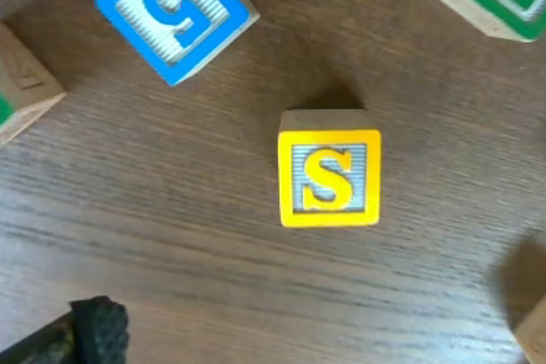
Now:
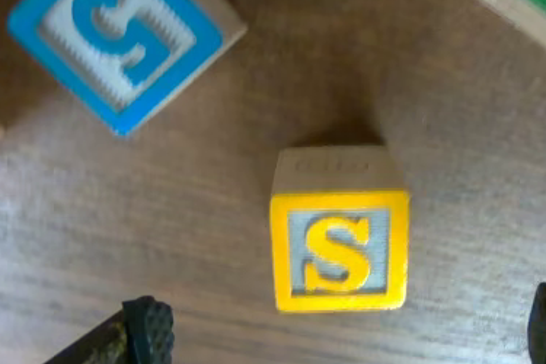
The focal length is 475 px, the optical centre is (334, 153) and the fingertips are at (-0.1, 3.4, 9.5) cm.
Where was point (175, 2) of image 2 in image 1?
out of view
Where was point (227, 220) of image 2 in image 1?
[239, 169]
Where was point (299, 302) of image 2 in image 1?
[298, 218]
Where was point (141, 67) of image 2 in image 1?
[189, 35]
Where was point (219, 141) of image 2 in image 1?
[236, 104]
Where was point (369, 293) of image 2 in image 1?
[351, 211]
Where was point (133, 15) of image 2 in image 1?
out of view
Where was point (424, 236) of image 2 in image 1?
[395, 184]
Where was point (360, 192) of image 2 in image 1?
[345, 130]
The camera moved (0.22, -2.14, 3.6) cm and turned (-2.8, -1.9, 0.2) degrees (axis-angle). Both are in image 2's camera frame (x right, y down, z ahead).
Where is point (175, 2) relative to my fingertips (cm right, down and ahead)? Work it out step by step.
Match in image 1: out of view, so can't triangulate
Estimated depth ≈ 8.7 cm
Right of the camera = (x − centre x) × depth ÷ focal length = (175 − 334) × 8.7 ÷ 475 = -2.9 cm
Down from the camera = (y − centre y) × depth ÷ focal length = (2 − 153) × 8.7 ÷ 475 = -2.8 cm
From the fingertips = (right, down, depth) − fingertips = (-2.9, -2.8, 8.7) − (-0.1, 3.4, 9.5) = (-2.8, -6.2, -0.8) cm
Between the fingers? no
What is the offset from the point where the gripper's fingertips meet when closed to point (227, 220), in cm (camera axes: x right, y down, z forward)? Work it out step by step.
Match in image 1: (239, 169)
Lens distortion: small
With the camera's turn undone = (239, 169) rotated by (2.8, 1.9, -0.2) degrees = (255, 146)
Disparity in y = 146 − 220 = -74 px
Pixels from centre = 146 − 153 = -7 px
Depth = (focal length × move down − pixels from centre × move ahead) ÷ disparity = (475 × (-2.14) − (-7) × 3.6) ÷ (-74) = (-1016.5 − (-25.2)) ÷ (-74) = -991.3 ÷ (-74) = 13.4 cm
Right of the camera = (x − centre x) × depth ÷ focal length = (227 − 334) × 13.4 ÷ 475 = -3.0 cm
Down from the camera = (y − centre y) × depth ÷ focal length = (220 − 153) × 13.4 ÷ 475 = 1.9 cm
From the fingertips = (right, down, depth) − fingertips = (-3.0, 1.9, 13.4) − (-0.1, 3.4, 9.5) = (-2.9, -1.5, 3.9) cm
Between the fingers? no
